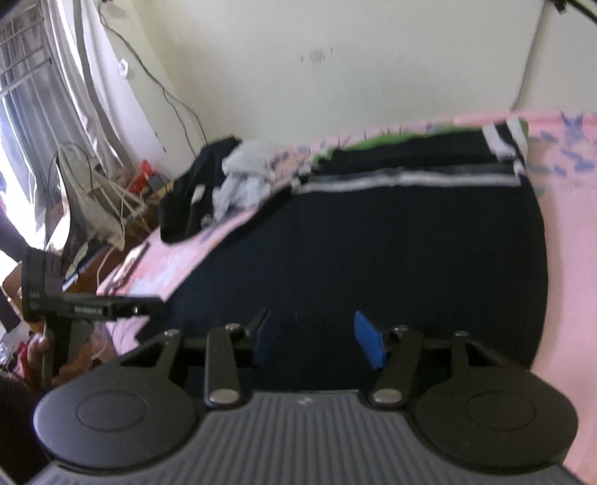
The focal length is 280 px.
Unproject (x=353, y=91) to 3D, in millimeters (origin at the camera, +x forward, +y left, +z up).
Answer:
(530, -104, 350)

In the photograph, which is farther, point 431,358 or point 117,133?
point 117,133

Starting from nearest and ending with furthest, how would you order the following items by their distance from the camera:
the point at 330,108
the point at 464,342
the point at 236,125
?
the point at 464,342 < the point at 330,108 < the point at 236,125

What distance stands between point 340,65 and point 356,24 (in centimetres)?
10.9

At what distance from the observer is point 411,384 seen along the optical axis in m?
0.062

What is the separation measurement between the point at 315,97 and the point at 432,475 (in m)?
0.698

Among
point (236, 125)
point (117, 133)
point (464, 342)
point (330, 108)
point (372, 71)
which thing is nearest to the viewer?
point (464, 342)

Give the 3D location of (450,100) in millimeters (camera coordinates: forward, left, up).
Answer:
(424, -274, 289)

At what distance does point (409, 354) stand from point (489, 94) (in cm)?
52.0

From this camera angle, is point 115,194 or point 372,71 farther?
point 115,194

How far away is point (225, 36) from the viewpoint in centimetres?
57.4

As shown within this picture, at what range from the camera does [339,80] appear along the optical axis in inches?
20.79

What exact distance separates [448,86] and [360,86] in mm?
189

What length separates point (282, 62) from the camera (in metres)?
0.562

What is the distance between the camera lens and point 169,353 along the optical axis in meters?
0.073

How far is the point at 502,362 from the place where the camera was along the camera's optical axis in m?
0.064

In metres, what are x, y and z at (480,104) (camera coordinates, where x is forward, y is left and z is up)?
(0.391, -0.321, 0.274)

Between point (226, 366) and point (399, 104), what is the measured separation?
0.583 m

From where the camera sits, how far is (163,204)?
0.527 metres

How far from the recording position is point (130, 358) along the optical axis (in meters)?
0.070

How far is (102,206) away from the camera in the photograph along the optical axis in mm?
884

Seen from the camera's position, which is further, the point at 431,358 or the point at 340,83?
the point at 340,83

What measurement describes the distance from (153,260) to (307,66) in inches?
21.76
